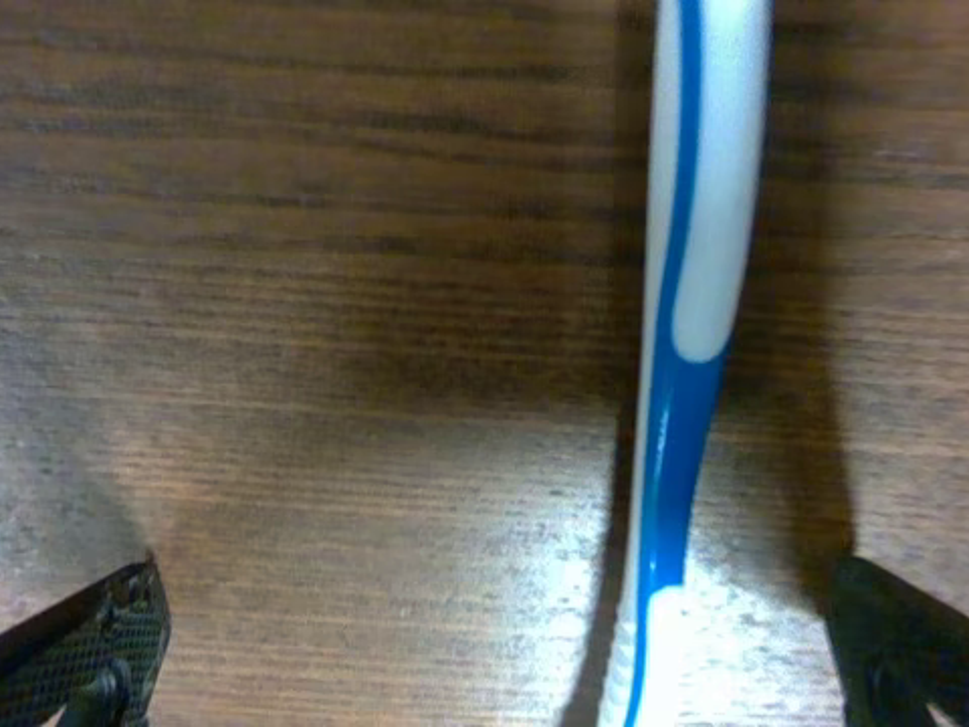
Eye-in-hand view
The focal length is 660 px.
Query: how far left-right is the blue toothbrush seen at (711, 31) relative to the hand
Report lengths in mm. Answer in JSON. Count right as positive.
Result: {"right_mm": 23}
